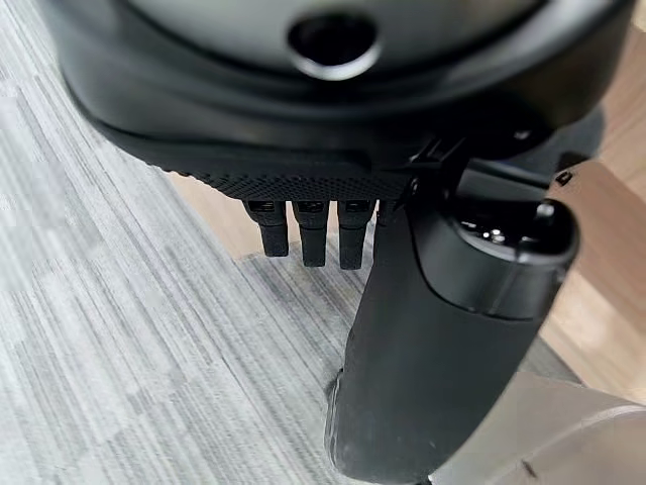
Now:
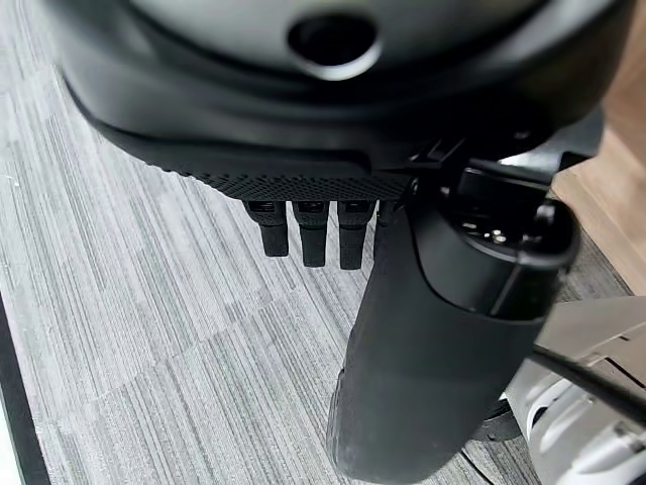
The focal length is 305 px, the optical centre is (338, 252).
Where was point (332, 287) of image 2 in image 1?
[254, 356]
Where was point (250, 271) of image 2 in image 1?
[159, 351]
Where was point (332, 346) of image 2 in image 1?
[259, 422]
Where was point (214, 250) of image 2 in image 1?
[113, 332]
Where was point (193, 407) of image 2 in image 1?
out of view
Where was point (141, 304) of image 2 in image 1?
[22, 410]
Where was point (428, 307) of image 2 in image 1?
on the gripper
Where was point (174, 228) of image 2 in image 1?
[62, 312]
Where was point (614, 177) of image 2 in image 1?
hidden
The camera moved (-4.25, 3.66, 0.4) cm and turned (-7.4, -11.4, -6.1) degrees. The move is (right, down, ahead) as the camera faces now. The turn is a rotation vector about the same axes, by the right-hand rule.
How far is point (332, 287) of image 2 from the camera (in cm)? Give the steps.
In image 1: (254, 356)
Lens distortion: small
Without the rotation = (254, 356) rotated by (7.4, 11.4, 6.1) degrees = (311, 305)
Shift in x = 311 - 332 = -21 px
Pixels from centre = 311 - 338 = -27 px
Depth = (focal length · move right - pixels from centre · move ahead) / shift = (305 · (-4.25) - (-27) · 0.4) / (-21) = (-1296.25 - (-10.8)) / (-21) = -1285.45 / (-21) = 61.2 cm
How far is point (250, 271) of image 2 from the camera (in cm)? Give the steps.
In image 1: (159, 351)
Lens distortion: small
Without the rotation = (159, 351) rotated by (7.4, 11.4, 6.1) degrees = (230, 288)
Shift in x = 230 - 250 = -20 px
Pixels from centre = 230 - 338 = -108 px
Depth = (focal length · move right - pixels from centre · move ahead) / shift = (305 · (-4.25) - (-108) · 0.4) / (-20) = (-1296.25 - (-43.2)) / (-20) = -1253.05 / (-20) = 62.7 cm
